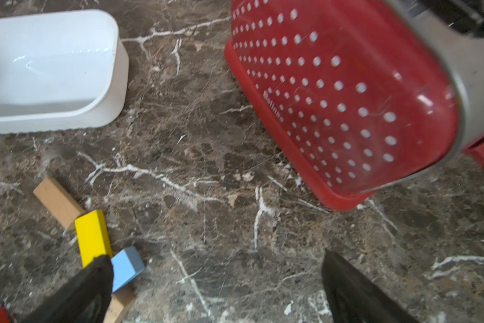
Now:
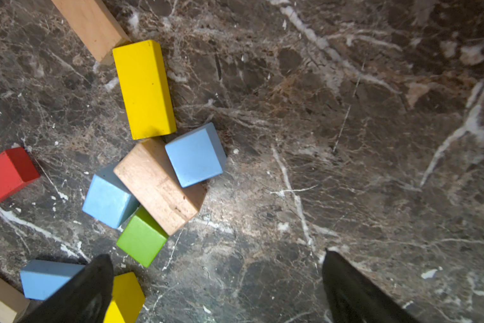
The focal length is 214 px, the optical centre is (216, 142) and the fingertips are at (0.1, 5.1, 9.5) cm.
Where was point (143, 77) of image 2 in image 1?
[91, 230]
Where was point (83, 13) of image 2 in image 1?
[59, 205]
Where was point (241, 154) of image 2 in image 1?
[154, 261]
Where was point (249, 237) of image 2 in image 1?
out of view
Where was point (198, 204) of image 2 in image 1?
[124, 302]
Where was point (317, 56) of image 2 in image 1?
[182, 195]
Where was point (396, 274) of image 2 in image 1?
[270, 317]
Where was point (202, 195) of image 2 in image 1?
[132, 299]
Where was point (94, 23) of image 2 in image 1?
[65, 208]
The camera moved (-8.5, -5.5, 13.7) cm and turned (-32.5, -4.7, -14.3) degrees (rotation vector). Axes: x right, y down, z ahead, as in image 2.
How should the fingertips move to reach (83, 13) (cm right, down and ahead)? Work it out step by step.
Match in image 1: (59, 205)
Lens distortion: small, but non-square pixels can throw off triangulation
Estimated depth ≈ 14.5 cm
Right of the camera ≈ -9.1 cm
Down from the camera ≈ -8.1 cm
Offset = (right, down, depth) − fingertips = (-9.1, -8.1, 14.5) − (0.1, 5.1, 9.5) = (-9.2, -13.2, 5.0) cm
Between the fingers? no
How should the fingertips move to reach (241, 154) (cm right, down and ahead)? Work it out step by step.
Match in image 1: (154, 261)
Lens distortion: small
With the camera's turn undone = (154, 261) rotated by (32.5, 4.7, 14.3) degrees = (169, 115)
Disparity in x = 169 − 241 = -72 px
Pixels from centre = 169 − 216 = -47 px
Depth = (focal length × move right − pixels from centre × move ahead) / disparity = (214 × (-8.5) − (-47) × 13.7) / (-72) = (-1819 − (-643.9)) / (-72) = -1175.1 / (-72) = 16.3 cm
Right of the camera = (x − centre x) × depth / focal length = (241 − 216) × 16.3 / 214 = 1.9 cm
Down from the camera = (y − centre y) × depth / focal length = (154 − 142) × 16.3 / 214 = 0.9 cm
Offset = (right, down, depth) − fingertips = (1.9, 0.9, 16.3) − (0.1, 5.1, 9.5) = (1.8, -4.2, 6.8) cm
Between the fingers? no
